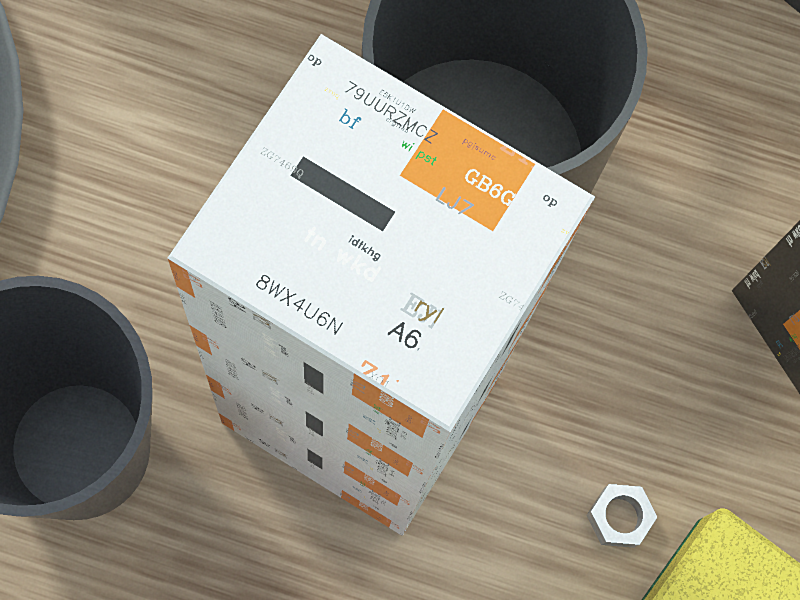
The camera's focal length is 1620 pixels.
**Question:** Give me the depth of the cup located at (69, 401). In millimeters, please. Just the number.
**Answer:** 546

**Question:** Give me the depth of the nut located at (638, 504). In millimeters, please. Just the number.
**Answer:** 543

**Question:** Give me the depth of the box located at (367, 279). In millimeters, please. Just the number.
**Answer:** 352

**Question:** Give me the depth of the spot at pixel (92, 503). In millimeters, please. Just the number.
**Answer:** 470

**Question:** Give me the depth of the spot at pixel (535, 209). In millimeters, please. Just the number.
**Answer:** 358

